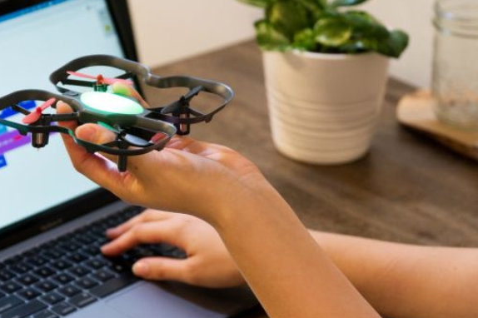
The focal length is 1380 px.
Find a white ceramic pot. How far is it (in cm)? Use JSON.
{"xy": [325, 103], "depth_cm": 135.8}
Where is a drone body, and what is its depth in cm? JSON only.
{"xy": [111, 108], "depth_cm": 96.5}
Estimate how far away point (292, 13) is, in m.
1.348
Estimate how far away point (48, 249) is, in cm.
123.0
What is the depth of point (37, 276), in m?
1.183
